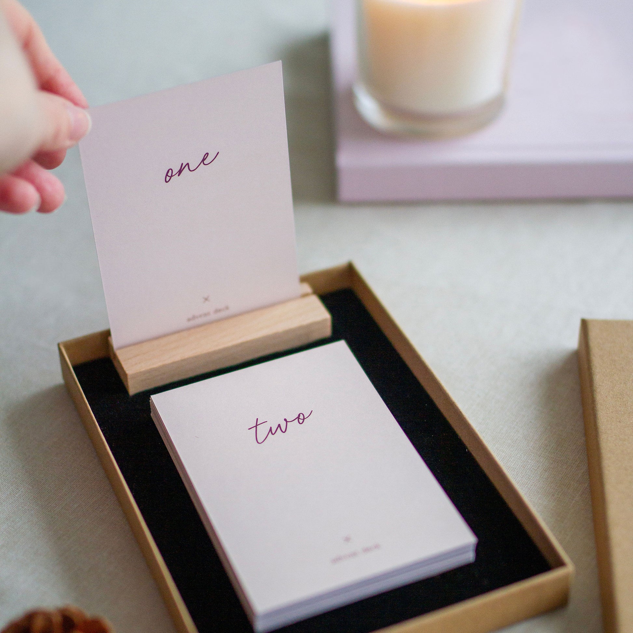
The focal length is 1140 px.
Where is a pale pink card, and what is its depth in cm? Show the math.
Position in the image: (191, 204)
Opposite edges: (163, 333), (219, 77)
Apparent size = √((219 − 163)² + (333 − 77)²) = 262 px
Actual size ≈ 9.1 cm
Distance = focal length × actual size ÷ apparent size = 1140 × 9.1 ÷ 262 = 39.6 cm
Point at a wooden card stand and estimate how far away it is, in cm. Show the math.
Position in the image: (222, 342)
Opposite edges: (117, 370), (328, 313)
Apparent size = √((328 − 117)² + (370 − 313)²) = 219 px
Actual size ≈ 8.0 cm
Distance = focal length × actual size ÷ apparent size = 1140 × 8.0 ÷ 219 = 41.6 cm
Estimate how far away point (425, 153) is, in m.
0.515
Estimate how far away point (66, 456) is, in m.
0.401
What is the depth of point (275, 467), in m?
0.371
